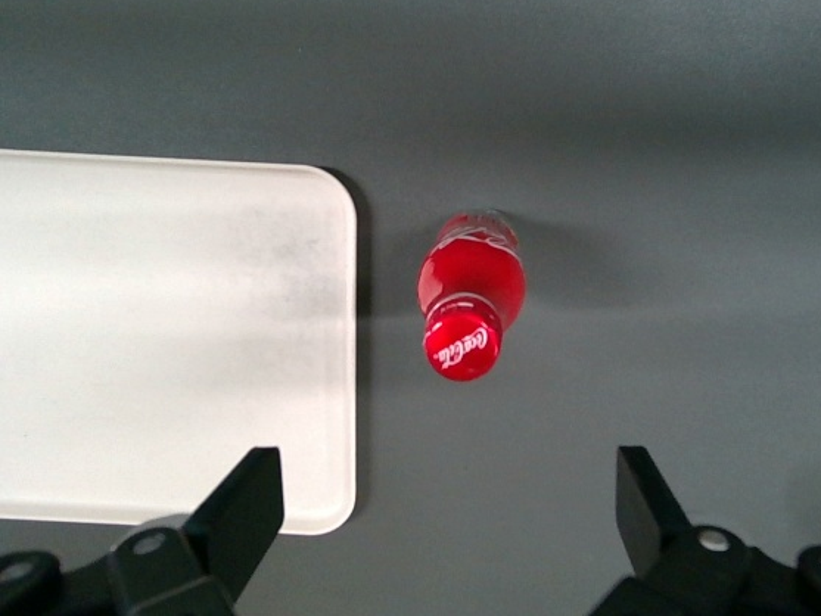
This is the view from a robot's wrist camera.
TCP line-up move for the red cap: Right 0.4 centimeters / up 2.6 centimeters
fingertip distance (the coke bottle): 8.9 centimeters
